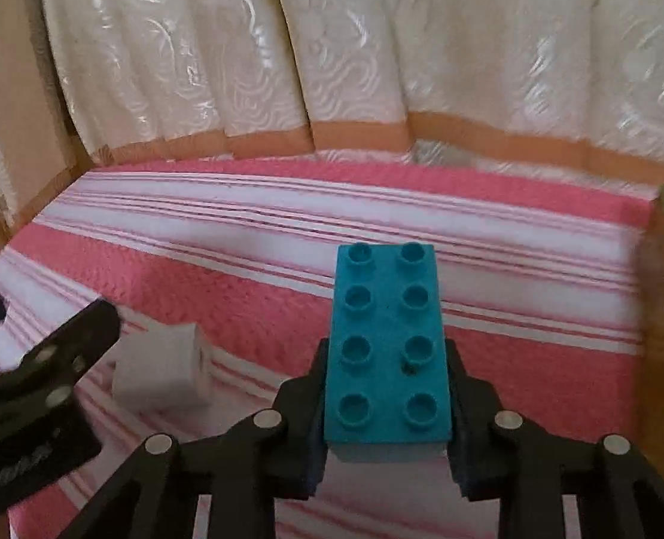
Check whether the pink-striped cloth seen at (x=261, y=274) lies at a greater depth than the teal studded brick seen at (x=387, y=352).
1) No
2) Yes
2)
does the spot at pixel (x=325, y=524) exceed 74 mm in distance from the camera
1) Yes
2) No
1)
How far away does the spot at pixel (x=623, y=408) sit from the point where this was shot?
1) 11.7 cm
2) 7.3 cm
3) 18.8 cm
1)
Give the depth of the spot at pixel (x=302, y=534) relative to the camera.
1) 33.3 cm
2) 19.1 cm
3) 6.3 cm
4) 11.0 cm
4)
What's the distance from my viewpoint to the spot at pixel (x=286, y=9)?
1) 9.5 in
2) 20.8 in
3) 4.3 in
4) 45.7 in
1)
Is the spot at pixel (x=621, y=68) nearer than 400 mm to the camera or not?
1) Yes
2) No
1)
